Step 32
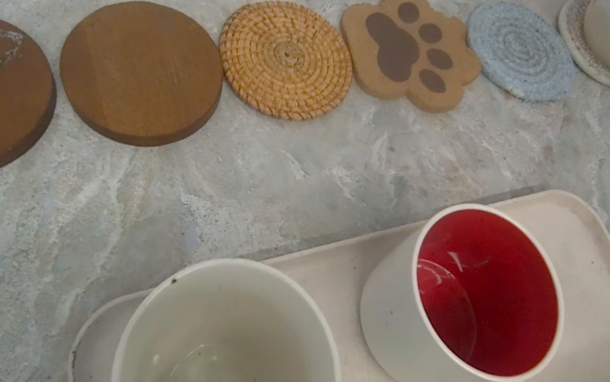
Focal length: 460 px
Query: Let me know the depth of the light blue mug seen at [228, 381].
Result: 254 millimetres
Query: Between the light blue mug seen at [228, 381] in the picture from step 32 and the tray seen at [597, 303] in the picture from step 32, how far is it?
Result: 275 millimetres
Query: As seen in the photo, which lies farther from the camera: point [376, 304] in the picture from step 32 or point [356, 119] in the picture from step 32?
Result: Point [356, 119] in the picture from step 32
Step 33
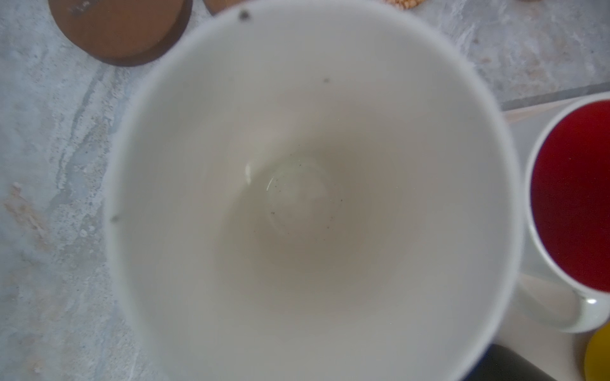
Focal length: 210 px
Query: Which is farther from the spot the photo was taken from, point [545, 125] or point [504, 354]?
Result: Point [504, 354]
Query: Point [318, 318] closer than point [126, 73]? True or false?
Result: True
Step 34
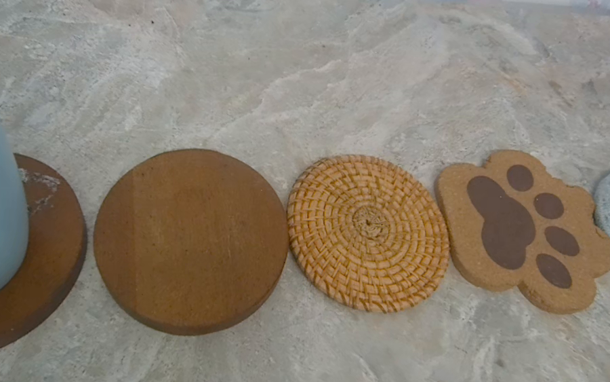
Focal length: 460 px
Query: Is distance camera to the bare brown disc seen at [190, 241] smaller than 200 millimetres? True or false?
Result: False
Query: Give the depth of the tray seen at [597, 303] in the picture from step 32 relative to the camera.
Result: 339 millimetres
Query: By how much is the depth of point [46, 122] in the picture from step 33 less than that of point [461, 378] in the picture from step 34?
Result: 77 millimetres
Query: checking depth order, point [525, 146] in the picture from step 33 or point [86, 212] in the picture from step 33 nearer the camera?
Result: Point [525, 146] in the picture from step 33
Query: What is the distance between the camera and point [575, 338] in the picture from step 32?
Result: 322 millimetres
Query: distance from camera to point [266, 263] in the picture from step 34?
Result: 256 millimetres
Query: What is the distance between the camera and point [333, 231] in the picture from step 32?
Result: 316 millimetres
